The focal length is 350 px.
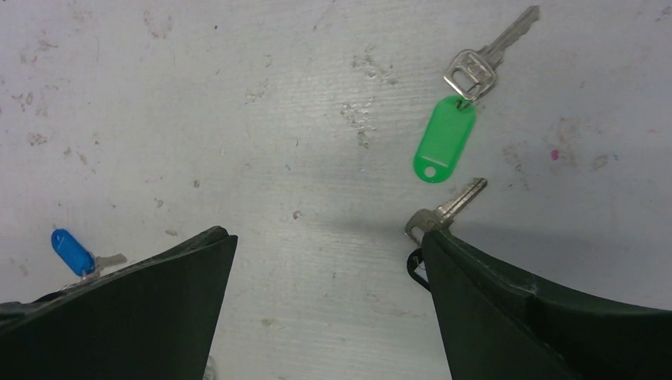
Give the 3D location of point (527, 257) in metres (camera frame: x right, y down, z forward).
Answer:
(0.105, 0.037, 0.185)

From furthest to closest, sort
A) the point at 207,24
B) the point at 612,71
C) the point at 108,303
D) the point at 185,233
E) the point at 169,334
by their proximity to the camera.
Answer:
the point at 185,233
the point at 207,24
the point at 612,71
the point at 169,334
the point at 108,303

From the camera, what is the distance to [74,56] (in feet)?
0.842

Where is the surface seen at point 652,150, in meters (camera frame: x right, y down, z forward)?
(0.153, -0.019, 0.163)

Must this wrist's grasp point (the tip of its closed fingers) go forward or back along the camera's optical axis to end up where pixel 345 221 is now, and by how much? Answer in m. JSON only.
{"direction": "forward", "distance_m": 0.063}

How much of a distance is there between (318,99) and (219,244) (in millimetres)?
113

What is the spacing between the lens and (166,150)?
0.800 feet

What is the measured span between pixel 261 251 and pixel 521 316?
0.185 m

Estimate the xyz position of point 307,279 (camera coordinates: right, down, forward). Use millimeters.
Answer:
(-17, 59, 226)

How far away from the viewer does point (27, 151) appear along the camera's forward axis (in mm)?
285

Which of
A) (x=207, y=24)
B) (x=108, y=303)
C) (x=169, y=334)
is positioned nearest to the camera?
(x=108, y=303)

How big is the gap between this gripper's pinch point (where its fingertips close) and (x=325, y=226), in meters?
0.068

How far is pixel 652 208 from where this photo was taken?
166 mm

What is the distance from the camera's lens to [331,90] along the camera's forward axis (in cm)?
20.4

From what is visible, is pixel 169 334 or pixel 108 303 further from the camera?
pixel 169 334

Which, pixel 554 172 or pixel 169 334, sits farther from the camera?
pixel 554 172

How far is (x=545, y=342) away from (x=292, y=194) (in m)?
0.172

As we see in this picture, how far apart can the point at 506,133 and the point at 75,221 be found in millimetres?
325

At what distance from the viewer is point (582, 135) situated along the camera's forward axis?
0.558 feet

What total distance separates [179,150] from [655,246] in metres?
0.283

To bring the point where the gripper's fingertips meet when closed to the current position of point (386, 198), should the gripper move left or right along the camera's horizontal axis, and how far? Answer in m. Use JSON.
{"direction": "right", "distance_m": 0.034}

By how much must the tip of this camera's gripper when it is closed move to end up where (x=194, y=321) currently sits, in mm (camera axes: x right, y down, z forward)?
(-41, 23, -42)

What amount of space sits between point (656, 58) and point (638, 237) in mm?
85

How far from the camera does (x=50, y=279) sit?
0.300 meters

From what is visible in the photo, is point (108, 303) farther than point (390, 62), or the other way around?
point (390, 62)

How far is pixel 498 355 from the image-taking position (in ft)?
0.267

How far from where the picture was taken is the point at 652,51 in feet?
0.517
